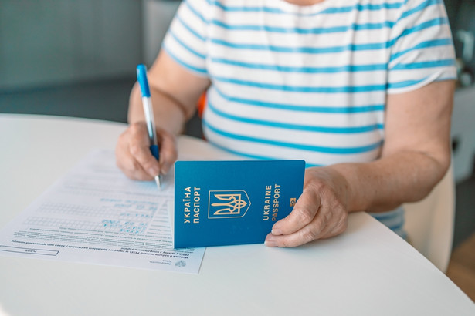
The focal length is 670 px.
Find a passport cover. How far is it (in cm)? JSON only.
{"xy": [232, 200], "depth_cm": 62.1}
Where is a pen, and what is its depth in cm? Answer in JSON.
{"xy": [149, 113], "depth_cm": 75.6}
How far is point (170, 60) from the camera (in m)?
0.93
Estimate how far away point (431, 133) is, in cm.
77.8
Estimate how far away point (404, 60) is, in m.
0.78
